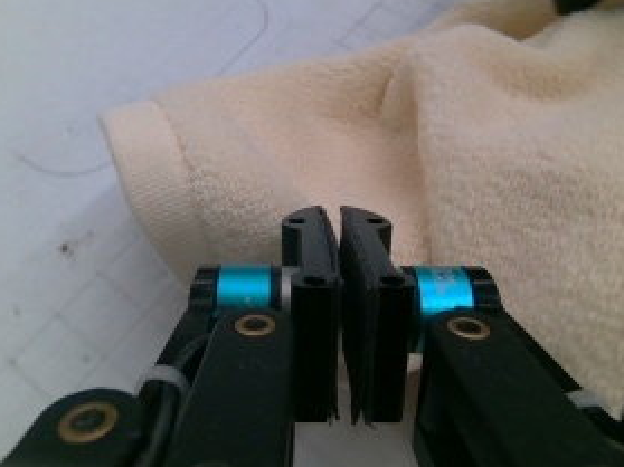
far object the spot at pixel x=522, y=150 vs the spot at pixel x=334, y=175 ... spot at pixel x=334, y=175
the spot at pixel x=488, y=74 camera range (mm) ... 176
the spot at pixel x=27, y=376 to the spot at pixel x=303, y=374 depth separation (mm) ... 67
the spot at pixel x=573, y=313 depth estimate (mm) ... 114
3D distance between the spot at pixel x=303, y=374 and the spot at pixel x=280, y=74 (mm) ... 136
